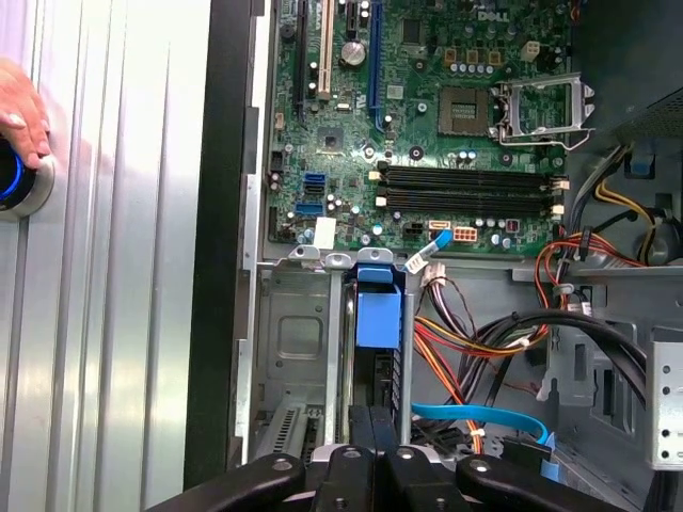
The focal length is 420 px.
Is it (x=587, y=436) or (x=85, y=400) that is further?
(x=85, y=400)

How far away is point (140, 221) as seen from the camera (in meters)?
0.370

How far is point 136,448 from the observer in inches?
14.35

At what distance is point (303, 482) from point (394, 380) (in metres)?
0.118

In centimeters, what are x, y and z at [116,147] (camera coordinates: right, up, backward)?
(-19.9, 10.1, -37.1)

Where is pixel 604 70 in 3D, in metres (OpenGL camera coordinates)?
(0.201, 0.146, -0.318)

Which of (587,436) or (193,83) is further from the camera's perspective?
(193,83)

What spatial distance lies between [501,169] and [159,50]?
31.8 centimetres

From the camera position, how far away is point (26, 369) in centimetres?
36.2

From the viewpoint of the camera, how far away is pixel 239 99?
194 millimetres

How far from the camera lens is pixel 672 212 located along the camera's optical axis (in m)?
0.364

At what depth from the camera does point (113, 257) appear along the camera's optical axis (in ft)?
1.209

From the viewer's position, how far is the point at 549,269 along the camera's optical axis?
0.351 metres

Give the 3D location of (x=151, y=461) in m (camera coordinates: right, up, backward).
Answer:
(-0.166, -0.175, -0.365)

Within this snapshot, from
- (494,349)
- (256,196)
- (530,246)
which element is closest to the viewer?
(256,196)

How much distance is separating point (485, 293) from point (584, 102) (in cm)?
17.1

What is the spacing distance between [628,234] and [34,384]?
1.747 feet

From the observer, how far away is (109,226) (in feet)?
1.210

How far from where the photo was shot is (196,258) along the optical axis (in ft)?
0.627

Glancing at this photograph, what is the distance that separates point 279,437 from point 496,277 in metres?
0.220

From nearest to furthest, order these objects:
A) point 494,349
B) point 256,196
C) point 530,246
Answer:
point 256,196
point 494,349
point 530,246

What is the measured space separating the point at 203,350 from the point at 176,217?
215 mm

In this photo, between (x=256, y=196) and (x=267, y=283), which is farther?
(x=267, y=283)
